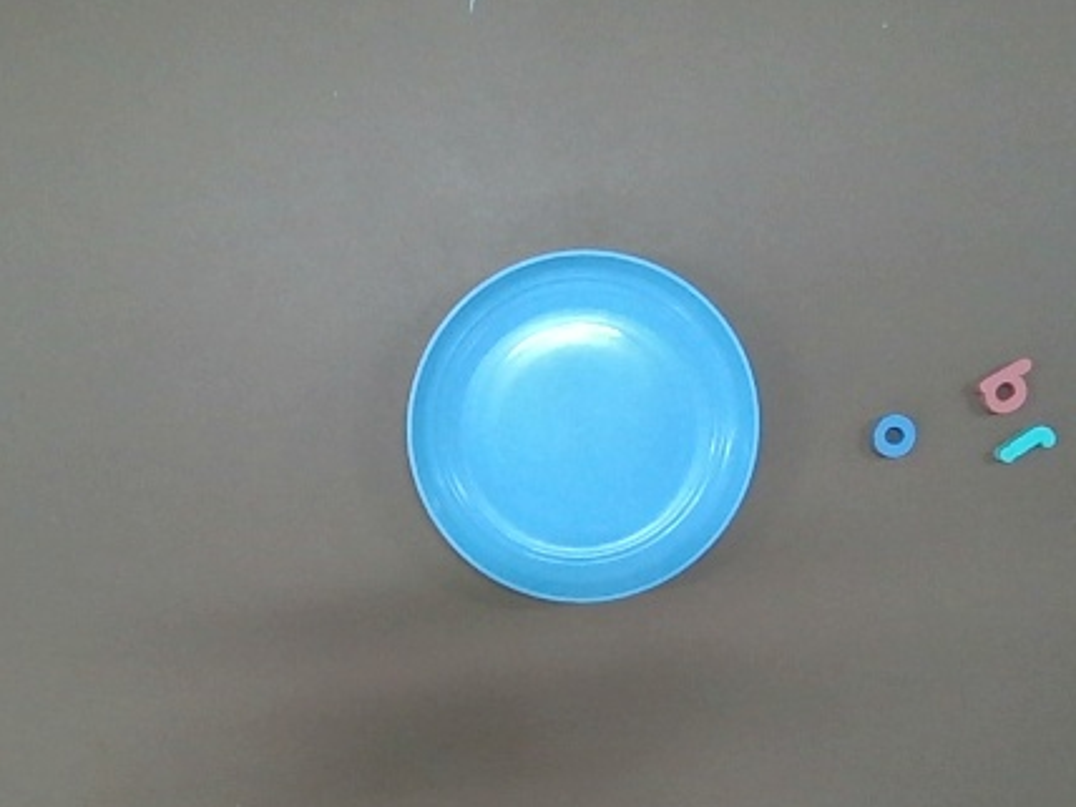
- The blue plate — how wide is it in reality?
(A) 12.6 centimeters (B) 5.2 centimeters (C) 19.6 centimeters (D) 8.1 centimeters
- (C) 19.6 centimeters
